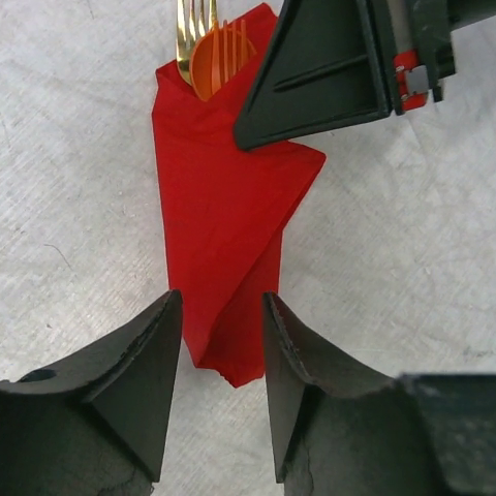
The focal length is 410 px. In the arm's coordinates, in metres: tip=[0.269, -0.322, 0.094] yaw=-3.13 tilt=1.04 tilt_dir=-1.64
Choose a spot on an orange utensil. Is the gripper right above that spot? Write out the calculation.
Orange utensil: at (225, 49)
Where the gripper would land: (211, 303)
Offset right in the image ~ 0.005 m
Offset up in the image ~ 0.141 m
Image right, in the arm's axes = (cos(yaw), sin(yaw)) = (cos(-3.13), sin(-3.13)) = (-1.000, -0.012)
Image up, in the arm's axes = (-sin(yaw), cos(yaw)) = (0.012, -1.000)
Move = offset right * image right + offset up * image up = 0.005 * (-1.000, -0.012) + 0.141 * (0.012, -1.000) = (-0.003, -0.141) m
New position = tip + move = (0.269, -0.322) + (-0.003, -0.141) = (0.266, -0.463) m
Distance to move = sqrt((-0.003)**2 + (-0.141)**2) = 0.141 m
Lined up (within 0.02 m)? 0.141 >= 0.02, so no
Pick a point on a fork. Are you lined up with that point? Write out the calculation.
Fork: at (193, 25)
Where the gripper would land: (211, 303)
Offset right in the image ~ -0.013 m
Offset up in the image ~ 0.163 m
Image right, in the arm's axes = (cos(yaw), sin(yaw)) = (cos(-3.13), sin(-3.13)) = (-1.000, -0.012)
Image up, in the arm's axes = (-sin(yaw), cos(yaw)) = (0.012, -1.000)
Move = offset right * image right + offset up * image up = -0.013 * (-1.000, -0.012) + 0.163 * (0.012, -1.000) = (0.015, -0.163) m
New position = tip + move = (0.269, -0.322) + (0.015, -0.163) = (0.284, -0.485) m
Distance to move = sqrt(0.015**2 + (-0.163)**2) = 0.164 m
Lined up (within 0.02 m)? 0.164 >= 0.02, so no
